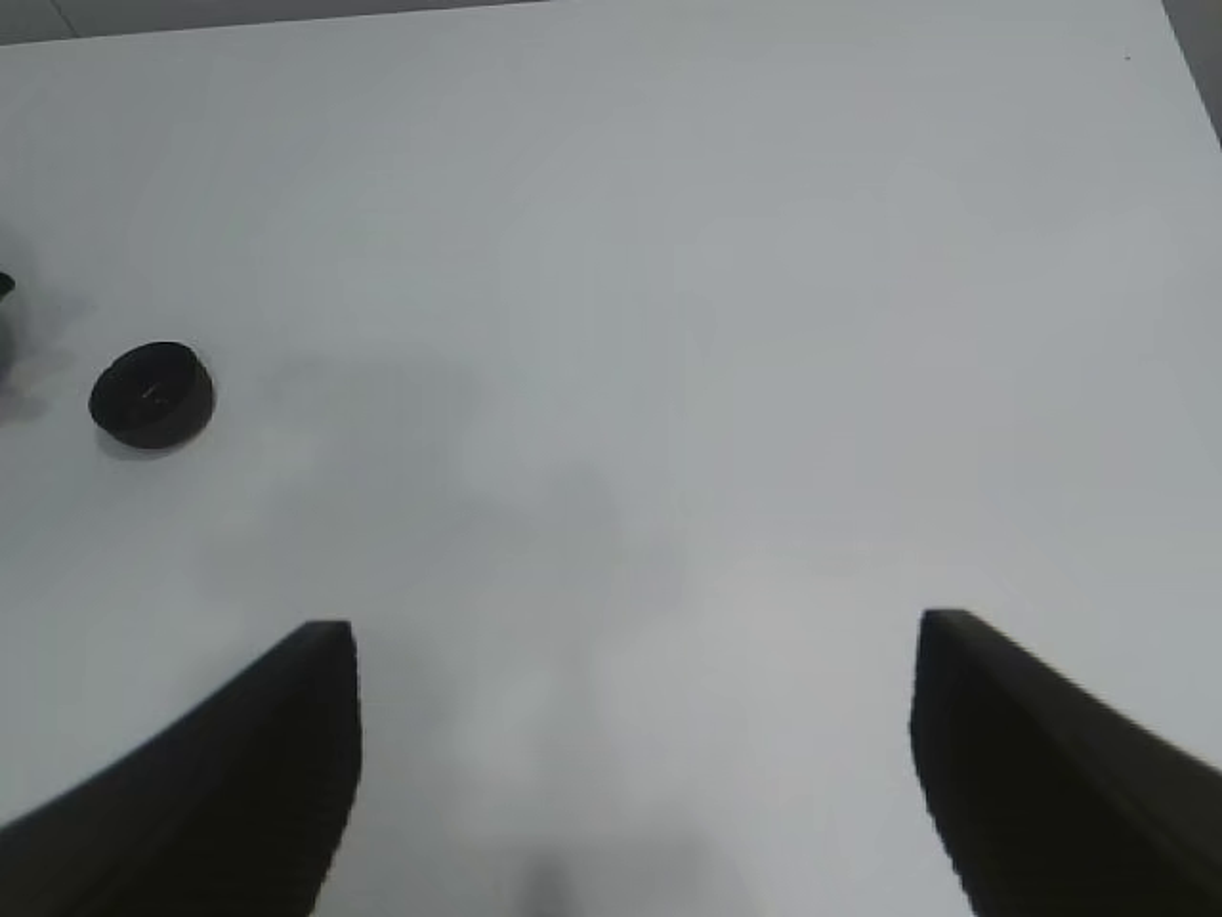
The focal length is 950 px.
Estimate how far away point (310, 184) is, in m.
0.52
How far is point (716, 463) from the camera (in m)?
0.40
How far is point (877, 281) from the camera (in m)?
0.45
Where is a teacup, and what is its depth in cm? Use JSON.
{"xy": [151, 396], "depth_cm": 42.1}
